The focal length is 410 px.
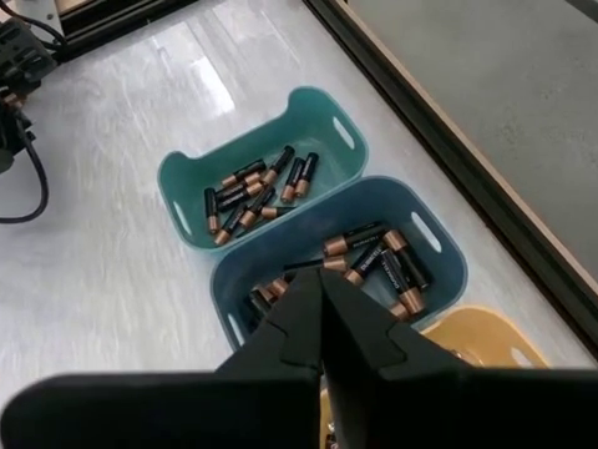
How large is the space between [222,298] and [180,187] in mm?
113

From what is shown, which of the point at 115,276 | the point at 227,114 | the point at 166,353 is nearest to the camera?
the point at 166,353

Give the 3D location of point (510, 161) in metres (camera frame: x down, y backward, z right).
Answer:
(-0.200, -1.308, 0.670)

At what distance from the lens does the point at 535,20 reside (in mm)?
1557

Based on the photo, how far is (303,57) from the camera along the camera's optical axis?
17.09 inches

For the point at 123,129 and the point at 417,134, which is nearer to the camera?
the point at 417,134

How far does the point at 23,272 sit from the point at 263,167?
24.8 centimetres

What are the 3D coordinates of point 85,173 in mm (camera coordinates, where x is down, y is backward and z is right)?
(-53, -405, -223)

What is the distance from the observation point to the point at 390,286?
0.31m

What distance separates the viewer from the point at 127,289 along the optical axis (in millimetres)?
344

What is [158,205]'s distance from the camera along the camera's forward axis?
0.38 metres

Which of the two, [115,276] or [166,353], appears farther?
[115,276]

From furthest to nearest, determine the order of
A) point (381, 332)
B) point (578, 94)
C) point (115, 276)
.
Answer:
point (578, 94) > point (115, 276) > point (381, 332)

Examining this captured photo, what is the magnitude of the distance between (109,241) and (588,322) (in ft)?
1.26

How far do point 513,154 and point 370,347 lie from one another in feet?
4.74

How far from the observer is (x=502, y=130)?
53.59 inches

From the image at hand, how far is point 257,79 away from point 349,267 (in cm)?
23.7

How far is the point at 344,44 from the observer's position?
431mm

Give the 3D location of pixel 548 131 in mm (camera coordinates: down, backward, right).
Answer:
(-302, -1339, 810)

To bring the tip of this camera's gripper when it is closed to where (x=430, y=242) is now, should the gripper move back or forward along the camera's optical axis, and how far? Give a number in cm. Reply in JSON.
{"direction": "forward", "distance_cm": 17.8}

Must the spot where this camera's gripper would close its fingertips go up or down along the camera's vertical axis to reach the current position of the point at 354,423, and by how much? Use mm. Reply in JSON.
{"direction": "down", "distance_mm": 18}

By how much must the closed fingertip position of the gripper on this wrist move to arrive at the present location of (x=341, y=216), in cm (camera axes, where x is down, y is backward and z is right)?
(-2.4, -20.2, 2.8)

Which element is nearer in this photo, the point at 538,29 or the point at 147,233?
the point at 147,233

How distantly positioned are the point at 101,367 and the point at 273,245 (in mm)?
174

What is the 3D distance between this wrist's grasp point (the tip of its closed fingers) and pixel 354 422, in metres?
0.04

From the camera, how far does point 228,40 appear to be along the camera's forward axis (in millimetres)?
462

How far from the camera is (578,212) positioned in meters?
1.21
